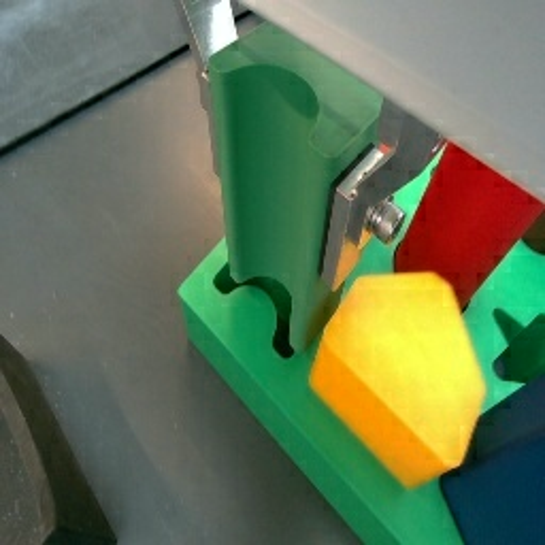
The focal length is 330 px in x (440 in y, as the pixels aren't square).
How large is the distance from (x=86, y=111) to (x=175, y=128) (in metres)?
0.10

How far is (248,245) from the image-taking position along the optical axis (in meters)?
0.18

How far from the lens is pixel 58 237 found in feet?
0.92

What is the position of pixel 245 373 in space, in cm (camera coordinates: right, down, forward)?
(-1.2, 4.4, 19.1)

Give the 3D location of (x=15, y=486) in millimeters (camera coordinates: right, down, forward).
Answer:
(-148, 95, 195)

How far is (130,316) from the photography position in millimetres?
254

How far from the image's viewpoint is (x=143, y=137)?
1.113ft

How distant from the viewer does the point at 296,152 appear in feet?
0.44

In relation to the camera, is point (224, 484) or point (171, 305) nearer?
point (224, 484)

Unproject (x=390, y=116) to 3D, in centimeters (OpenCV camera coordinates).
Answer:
(3.7, -3.5, 9.9)

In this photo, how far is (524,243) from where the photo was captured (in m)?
0.24

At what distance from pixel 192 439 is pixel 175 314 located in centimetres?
7.3

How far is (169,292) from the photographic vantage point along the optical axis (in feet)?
0.86

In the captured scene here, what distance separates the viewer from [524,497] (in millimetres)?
120

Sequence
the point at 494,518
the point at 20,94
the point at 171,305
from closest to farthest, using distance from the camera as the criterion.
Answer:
the point at 494,518 → the point at 171,305 → the point at 20,94

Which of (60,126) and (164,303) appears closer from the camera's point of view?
(164,303)

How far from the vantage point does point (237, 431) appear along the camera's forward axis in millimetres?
221

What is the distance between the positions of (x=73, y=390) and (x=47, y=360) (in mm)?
28

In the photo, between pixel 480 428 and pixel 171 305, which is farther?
pixel 171 305

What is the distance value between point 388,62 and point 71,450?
239 millimetres

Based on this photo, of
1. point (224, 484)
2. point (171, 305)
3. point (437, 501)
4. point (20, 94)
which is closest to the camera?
point (437, 501)

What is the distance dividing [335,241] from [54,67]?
13.87 inches

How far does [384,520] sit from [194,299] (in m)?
0.14
